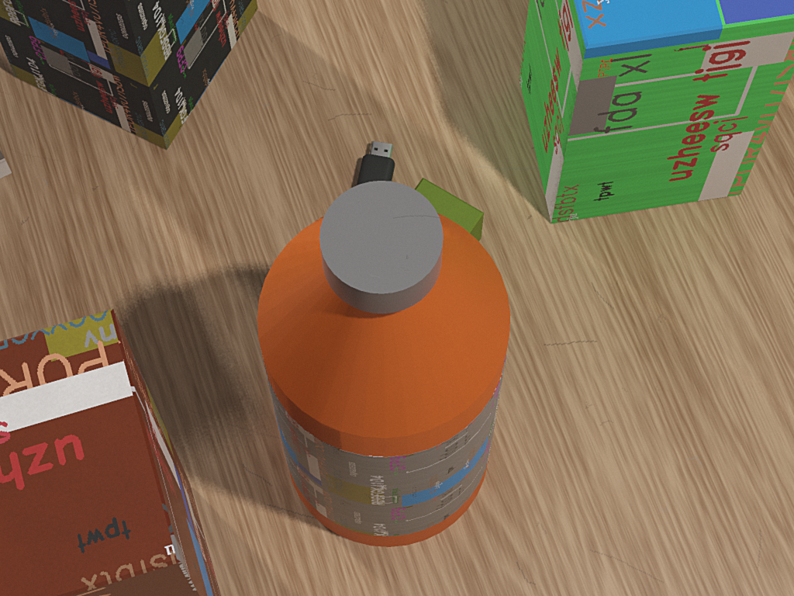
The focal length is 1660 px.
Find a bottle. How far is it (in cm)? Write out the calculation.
Pixel: (384, 364)
Edge pixels: (270, 390), (508, 335)
Span in the image = sqrt((508 - 270)**2 + (390 - 335)**2) = 244 px
Actual span ~ 6.8 cm
Distance = focal length * actual span / span in the image = 1660 * 6.8 / 244 = 46.3 cm
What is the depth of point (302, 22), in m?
0.627
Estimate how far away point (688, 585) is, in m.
0.546
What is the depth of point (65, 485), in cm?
39.3
